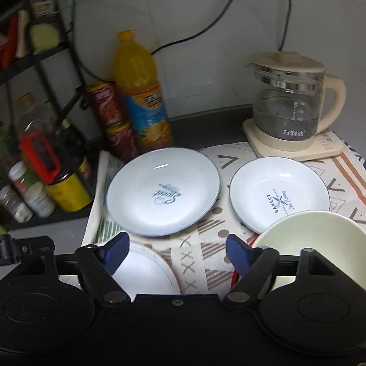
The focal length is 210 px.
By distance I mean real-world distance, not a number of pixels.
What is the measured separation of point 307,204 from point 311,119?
0.16 m

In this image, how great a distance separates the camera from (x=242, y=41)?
1.281ft

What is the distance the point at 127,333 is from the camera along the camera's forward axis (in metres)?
0.04

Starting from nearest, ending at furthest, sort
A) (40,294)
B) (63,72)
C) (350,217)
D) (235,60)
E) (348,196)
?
(40,294) < (350,217) < (348,196) < (63,72) < (235,60)

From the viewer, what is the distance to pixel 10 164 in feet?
1.12

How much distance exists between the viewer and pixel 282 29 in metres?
0.37

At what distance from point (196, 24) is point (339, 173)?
0.44 meters

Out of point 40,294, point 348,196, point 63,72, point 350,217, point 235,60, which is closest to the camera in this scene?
point 40,294

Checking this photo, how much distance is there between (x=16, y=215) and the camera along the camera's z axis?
376 mm

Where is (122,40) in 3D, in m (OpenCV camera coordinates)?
(-0.109, -0.260, 0.306)

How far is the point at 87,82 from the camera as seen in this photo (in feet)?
1.28

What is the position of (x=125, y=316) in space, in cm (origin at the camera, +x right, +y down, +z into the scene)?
(-1.5, 3.7, 4.7)

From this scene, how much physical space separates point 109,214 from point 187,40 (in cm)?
40.0

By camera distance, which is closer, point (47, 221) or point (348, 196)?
point (348, 196)

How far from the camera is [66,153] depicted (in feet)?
0.94

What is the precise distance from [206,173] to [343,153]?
0.35m

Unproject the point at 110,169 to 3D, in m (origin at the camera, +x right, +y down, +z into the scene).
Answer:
(-0.150, -0.027, 0.415)

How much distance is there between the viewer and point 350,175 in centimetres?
34.8

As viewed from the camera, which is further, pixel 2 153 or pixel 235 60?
pixel 235 60

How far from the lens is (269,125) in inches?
14.81

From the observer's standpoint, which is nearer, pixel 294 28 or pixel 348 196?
pixel 348 196

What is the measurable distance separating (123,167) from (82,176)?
0.338 ft

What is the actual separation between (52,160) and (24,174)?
0.10m
